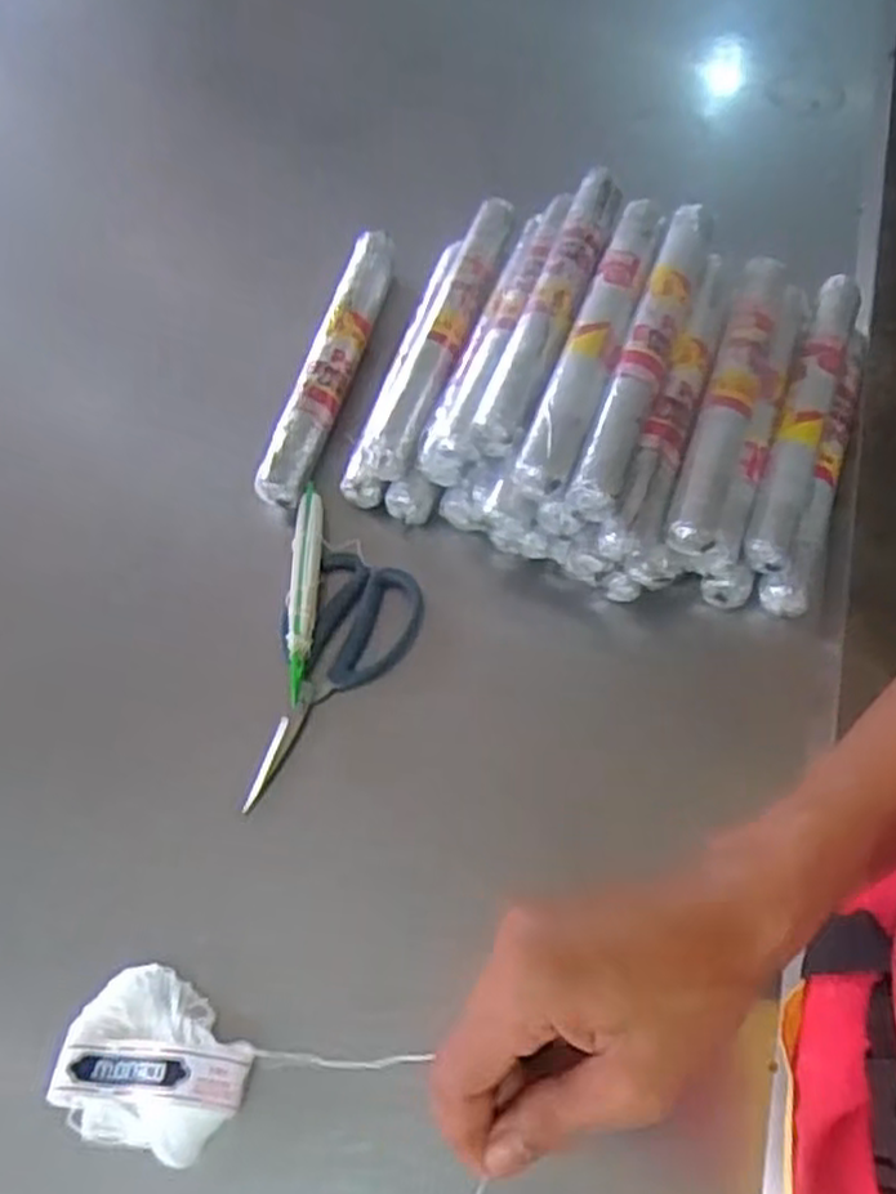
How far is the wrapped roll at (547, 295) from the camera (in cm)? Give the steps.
Edges: (611, 173), (481, 456)
Actual size ≈ 23.3 cm
Size in pixels = √((611 - 481)² + (456 - 173)²) = 311 px
Focal length ≈ 900 px
Distance from the camera = focal length · actual size / size in pixels = 900 · 23.3 / 311 = 67.4 cm
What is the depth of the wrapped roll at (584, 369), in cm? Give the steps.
Edges: (652, 204), (529, 498)
Actual size ≈ 23.0 cm
Size in pixels = √((652 - 529)² + (498 - 204)²) = 319 px
Distance from the camera = focal length · actual size / size in pixels = 900 · 23.0 / 319 = 64.9 cm
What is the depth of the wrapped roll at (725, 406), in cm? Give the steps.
Edges: (773, 257), (683, 555)
Actual size ≈ 22.9 cm
Size in pixels = √((773 - 683)² + (555 - 257)²) = 311 px
Distance from the camera = focal length · actual size / size in pixels = 900 · 22.9 / 311 = 66.3 cm
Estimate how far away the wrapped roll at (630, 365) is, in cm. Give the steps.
Edges: (702, 206), (583, 522)
Actual size ≈ 24.1 cm
Size in pixels = √((702 - 583)² + (522 - 206)²) = 338 px
Distance from the camera = focal length · actual size / size in pixels = 900 · 24.1 / 338 = 64.2 cm
